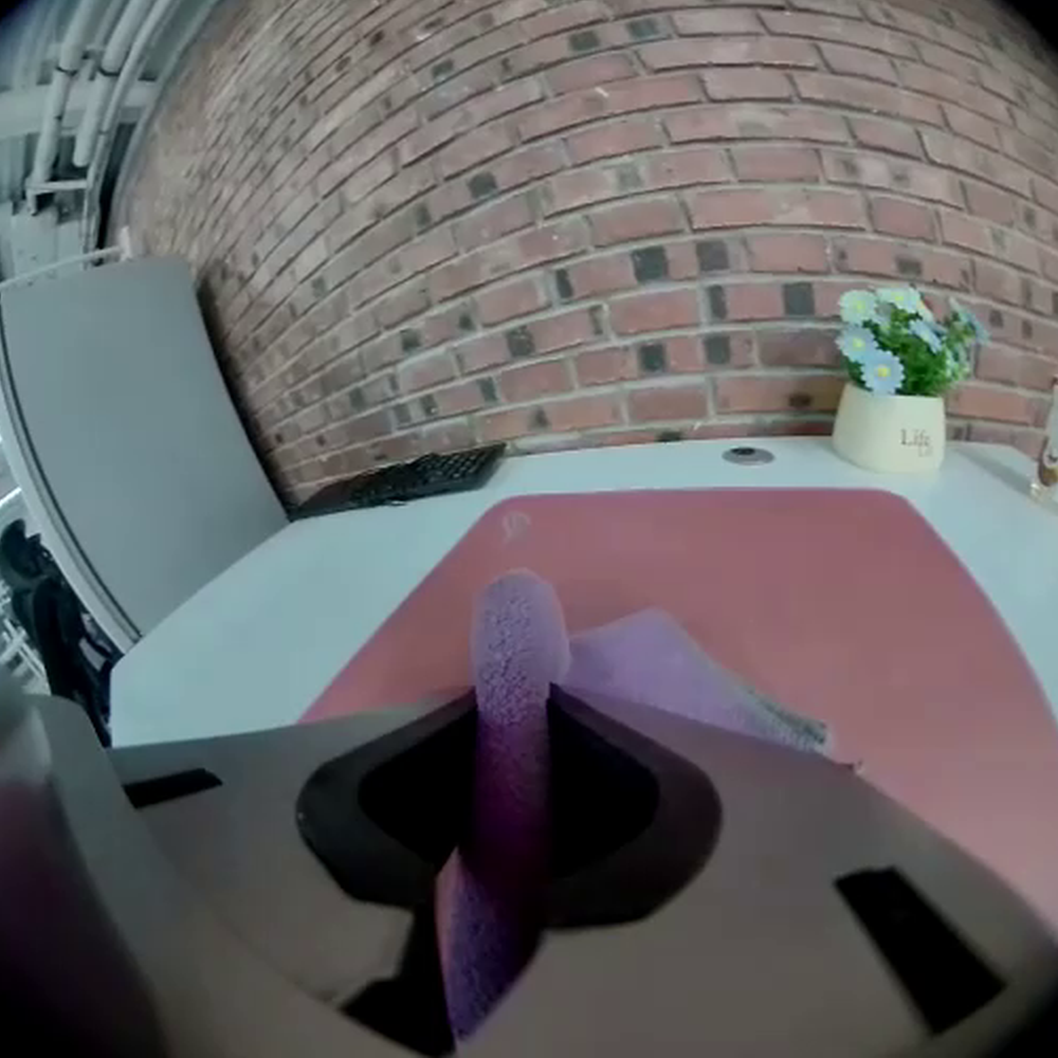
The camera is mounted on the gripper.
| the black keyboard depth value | 433 millimetres |
